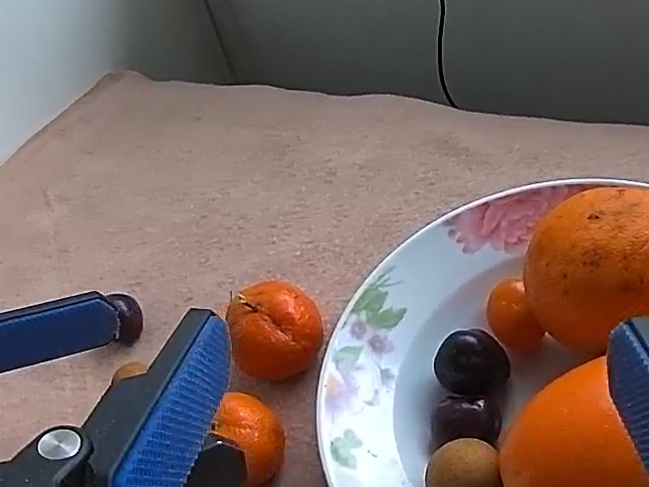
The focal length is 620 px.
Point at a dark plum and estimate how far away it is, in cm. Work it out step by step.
Location: (468, 366)
Edges: (433, 364), (509, 364)
Apparent size = 509 - 433 = 76 px
True size ≈ 2.7 cm
Depth = focal length · true size / apparent size = 620 · 2.7 / 76 = 22.0 cm
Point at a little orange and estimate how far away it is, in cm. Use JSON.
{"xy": [241, 420], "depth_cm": 19.7}
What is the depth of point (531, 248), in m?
0.200
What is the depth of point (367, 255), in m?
0.287
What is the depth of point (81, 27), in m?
0.463
